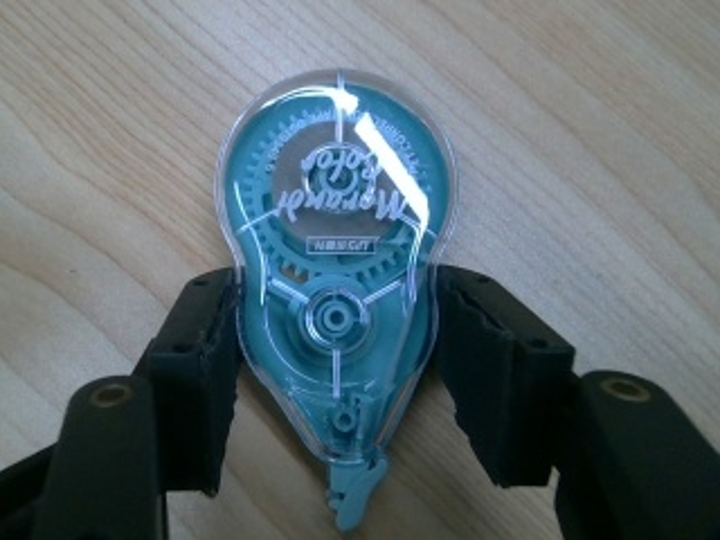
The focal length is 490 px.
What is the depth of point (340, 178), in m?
0.091
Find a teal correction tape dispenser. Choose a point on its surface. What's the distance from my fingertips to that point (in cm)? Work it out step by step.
Where the fingertips would meet: pixel (332, 298), depth ≈ 11.2 cm
Teal correction tape dispenser: pixel (336, 181), depth ≈ 9.1 cm
Forward = object depth − fingertip depth = 9.1 − 11.2 = -2.1 cm
Right of the fingertips ≈ -0.1 cm
Down from the fingertips ≈ -2.3 cm
Distance = √(forward² + right² + down²) = √((-2.1)² + (-0.1)² + (-2.3)²) = 3.1 cm
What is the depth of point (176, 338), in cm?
7.1
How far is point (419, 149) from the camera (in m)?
0.093
